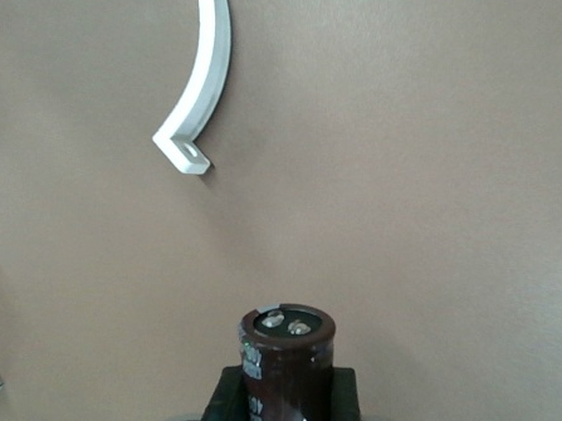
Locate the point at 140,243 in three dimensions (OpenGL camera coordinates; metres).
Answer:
(-0.084, -0.020, -0.300)

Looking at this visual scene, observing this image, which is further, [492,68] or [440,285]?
[440,285]

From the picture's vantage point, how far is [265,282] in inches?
11.27

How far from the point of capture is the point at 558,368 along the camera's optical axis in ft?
0.84

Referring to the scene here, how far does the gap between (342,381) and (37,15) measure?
0.27 m

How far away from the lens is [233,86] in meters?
0.27

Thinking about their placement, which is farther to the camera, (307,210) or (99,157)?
(99,157)

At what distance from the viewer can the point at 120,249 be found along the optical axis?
304 mm

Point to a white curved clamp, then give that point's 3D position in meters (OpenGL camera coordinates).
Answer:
(205, 62), at (-0.038, 0.074, -0.251)

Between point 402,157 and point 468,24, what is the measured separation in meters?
0.07

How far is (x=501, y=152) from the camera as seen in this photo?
9.72 inches

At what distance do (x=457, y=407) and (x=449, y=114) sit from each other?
16.7 centimetres

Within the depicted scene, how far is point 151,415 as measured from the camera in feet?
1.04

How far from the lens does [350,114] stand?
262mm

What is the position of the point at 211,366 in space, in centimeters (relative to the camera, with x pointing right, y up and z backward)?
(-4.3, -9.7, -30.2)

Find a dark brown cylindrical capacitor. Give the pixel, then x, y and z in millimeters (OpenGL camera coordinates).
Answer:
[284,406], at (1, -57, -139)

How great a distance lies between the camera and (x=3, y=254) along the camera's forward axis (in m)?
0.32

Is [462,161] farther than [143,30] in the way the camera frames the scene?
No

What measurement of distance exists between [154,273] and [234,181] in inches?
3.03
